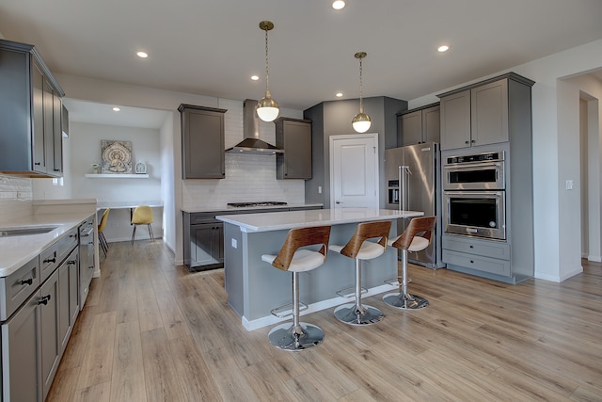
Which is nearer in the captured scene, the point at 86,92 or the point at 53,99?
the point at 53,99

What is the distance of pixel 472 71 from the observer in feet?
13.8

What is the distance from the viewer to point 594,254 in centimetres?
470

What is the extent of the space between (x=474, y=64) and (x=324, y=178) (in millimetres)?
2843

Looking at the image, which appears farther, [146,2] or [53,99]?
[53,99]

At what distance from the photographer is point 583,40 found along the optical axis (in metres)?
3.42

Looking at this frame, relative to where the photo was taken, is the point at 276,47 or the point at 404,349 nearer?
the point at 404,349

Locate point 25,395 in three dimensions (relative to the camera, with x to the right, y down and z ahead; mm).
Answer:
(-1273, 901, 1385)

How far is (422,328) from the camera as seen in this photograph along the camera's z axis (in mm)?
2619

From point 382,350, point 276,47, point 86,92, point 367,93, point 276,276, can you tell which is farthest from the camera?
point 367,93

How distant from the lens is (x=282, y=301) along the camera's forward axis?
286 cm

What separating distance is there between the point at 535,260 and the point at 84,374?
498 cm

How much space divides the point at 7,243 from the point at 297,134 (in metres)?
4.56

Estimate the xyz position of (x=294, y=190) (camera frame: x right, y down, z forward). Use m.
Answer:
(-0.13, -0.21, 6.14)

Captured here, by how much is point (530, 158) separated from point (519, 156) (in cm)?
30

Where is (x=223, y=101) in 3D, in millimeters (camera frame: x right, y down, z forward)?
(-1373, -1764, 5297)

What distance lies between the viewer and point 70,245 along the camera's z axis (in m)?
2.46

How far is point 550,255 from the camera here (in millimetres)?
3824

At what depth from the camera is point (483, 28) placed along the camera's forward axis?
308 cm

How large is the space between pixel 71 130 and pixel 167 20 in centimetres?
566

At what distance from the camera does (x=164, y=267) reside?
15.7 feet

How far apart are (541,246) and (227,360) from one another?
4.09m

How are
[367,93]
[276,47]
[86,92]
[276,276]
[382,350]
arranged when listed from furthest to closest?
[367,93] → [86,92] → [276,47] → [276,276] → [382,350]
